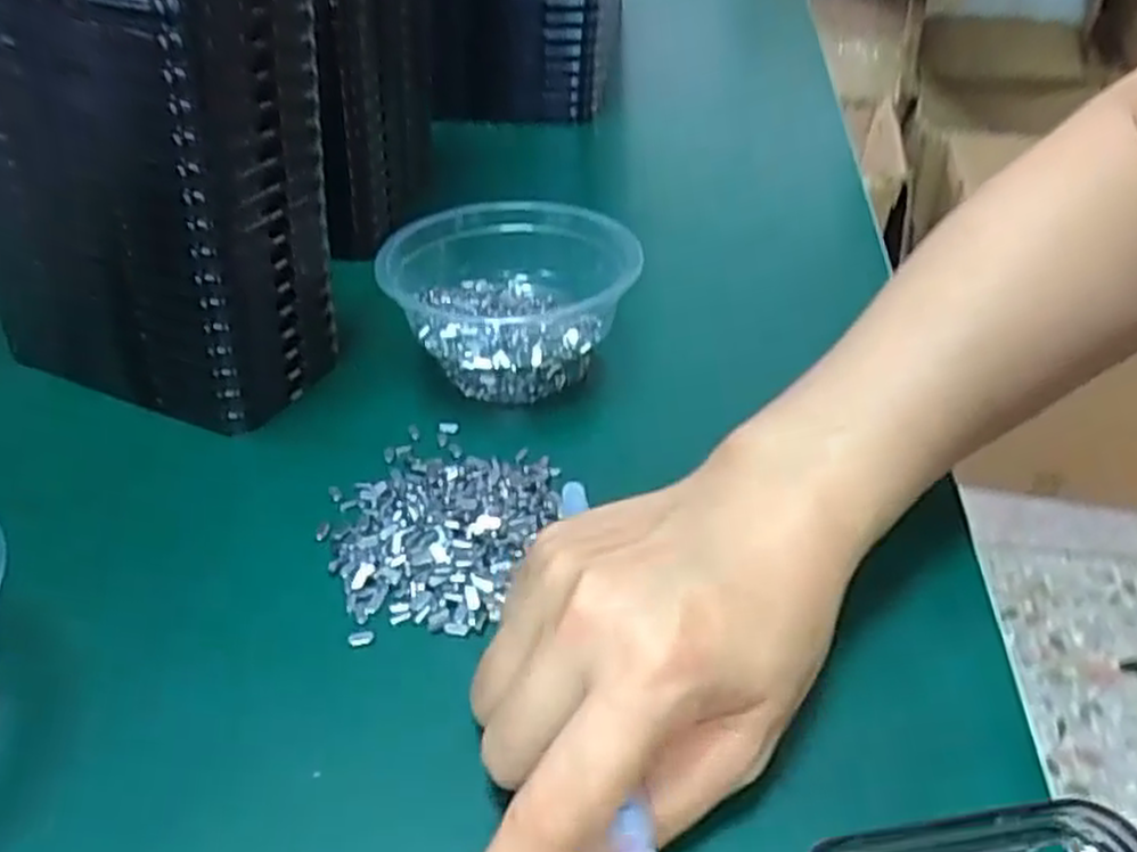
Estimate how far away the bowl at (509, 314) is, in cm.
40.8
